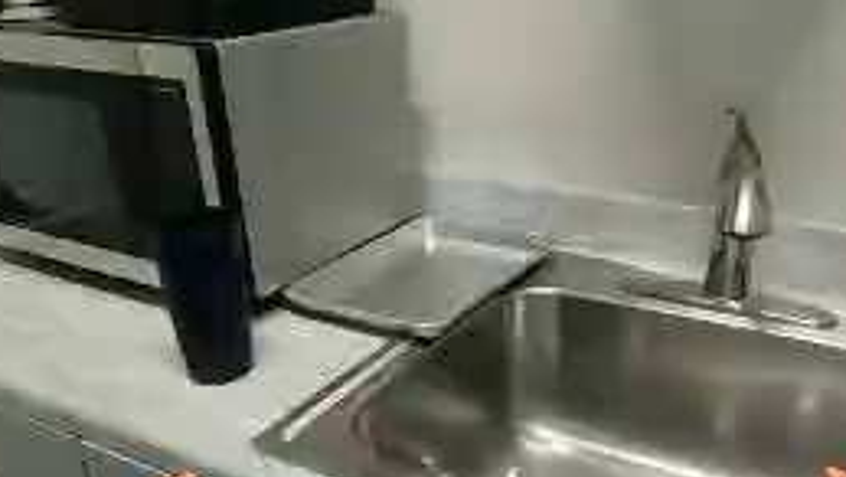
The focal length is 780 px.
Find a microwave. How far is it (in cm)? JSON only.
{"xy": [93, 138], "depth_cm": 89.6}
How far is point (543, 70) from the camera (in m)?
1.07
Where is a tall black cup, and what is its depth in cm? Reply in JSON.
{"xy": [200, 249], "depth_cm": 75.7}
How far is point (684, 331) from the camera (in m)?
0.95
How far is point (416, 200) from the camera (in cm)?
118.6
